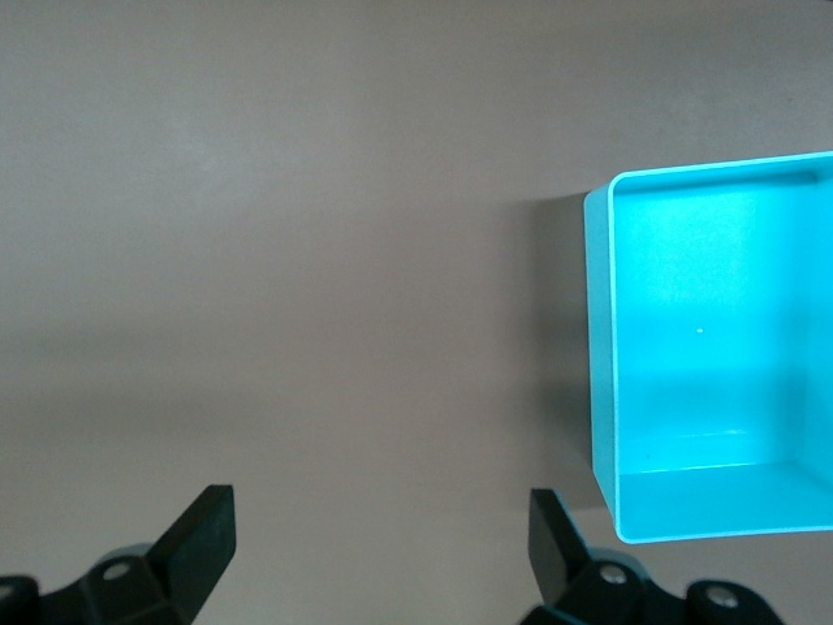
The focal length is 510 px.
I need to center on the bin located at <600, 326>. Shift left or right? Reply in plain English.
Answer: Confirmed: right.
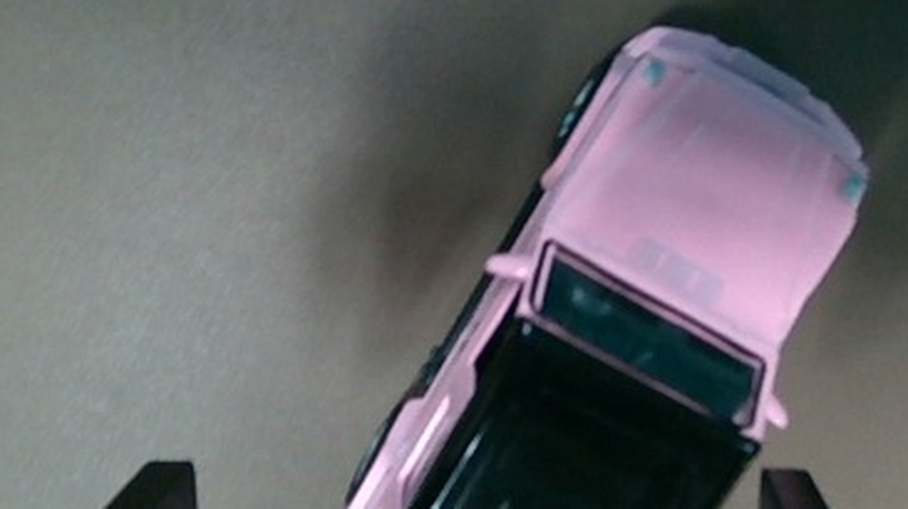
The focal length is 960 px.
I need to center on the pink jeep toy located at <594, 482>. Shift left or right? Reply in plain English.
Answer: Confirmed: right.
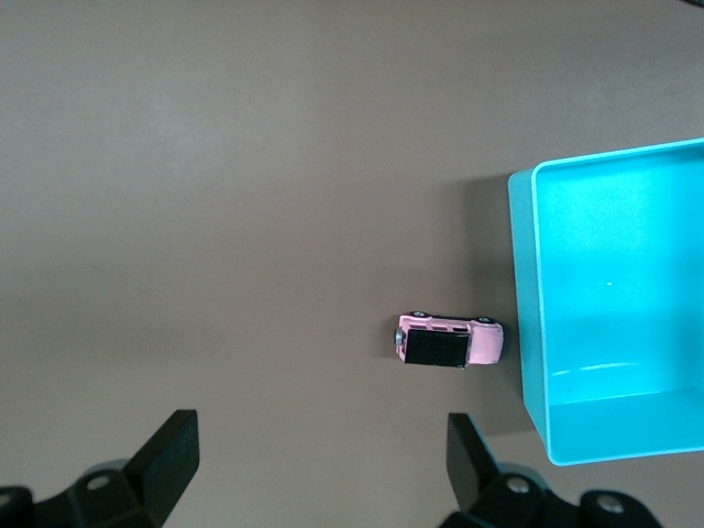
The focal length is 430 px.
I need to center on the jeep located at <450, 342>. Shift left or right? Reply in plain English.
Answer: Confirmed: right.
